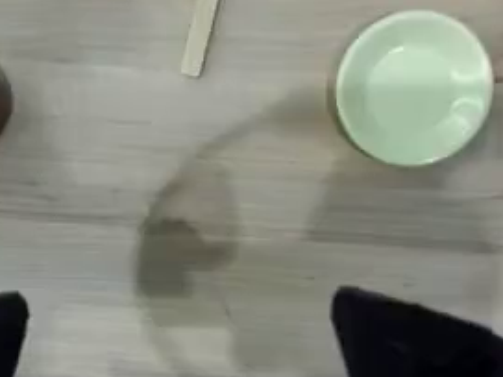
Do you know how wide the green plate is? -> 79 millimeters
